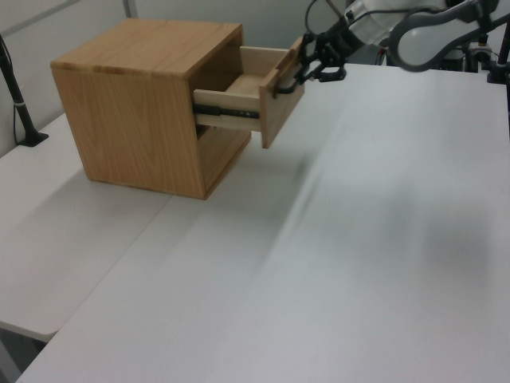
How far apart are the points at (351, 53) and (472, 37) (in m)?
0.25
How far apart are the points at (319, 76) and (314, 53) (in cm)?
5.5
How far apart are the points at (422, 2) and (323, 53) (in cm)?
22.0
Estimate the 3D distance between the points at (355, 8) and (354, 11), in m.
0.006
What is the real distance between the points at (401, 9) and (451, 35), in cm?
12.7
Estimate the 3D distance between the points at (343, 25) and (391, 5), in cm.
11.0
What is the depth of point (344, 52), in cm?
101.0
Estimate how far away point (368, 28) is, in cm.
95.4
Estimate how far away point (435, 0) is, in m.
0.90
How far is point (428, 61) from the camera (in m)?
0.86
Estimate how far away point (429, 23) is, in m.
0.84
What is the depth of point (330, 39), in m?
1.01
